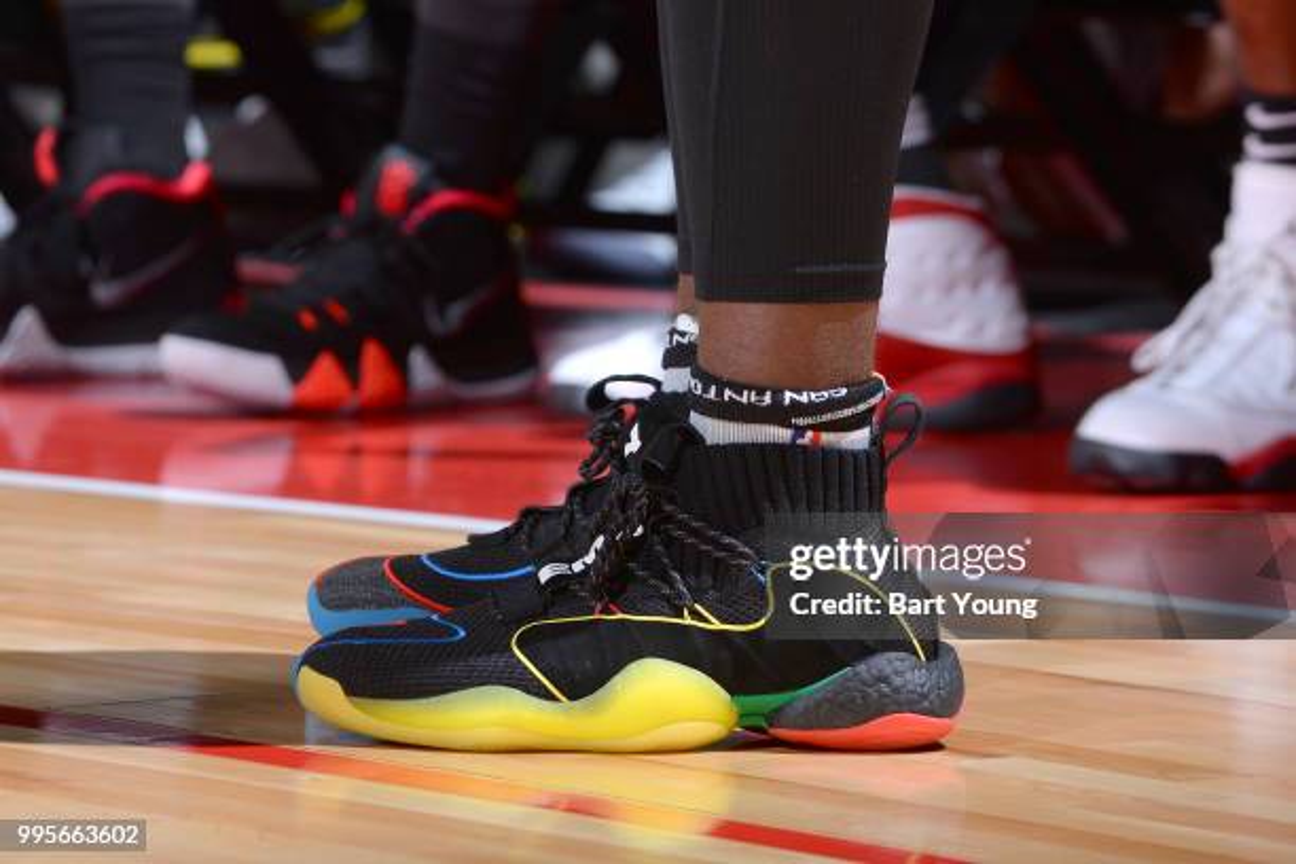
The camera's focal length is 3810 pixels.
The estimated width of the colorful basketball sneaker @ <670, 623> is 14 cm.
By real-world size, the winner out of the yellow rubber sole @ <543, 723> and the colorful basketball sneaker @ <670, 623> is the colorful basketball sneaker.
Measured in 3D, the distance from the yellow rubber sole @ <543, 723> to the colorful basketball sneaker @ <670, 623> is 8 cm.
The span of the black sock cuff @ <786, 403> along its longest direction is 9 cm.
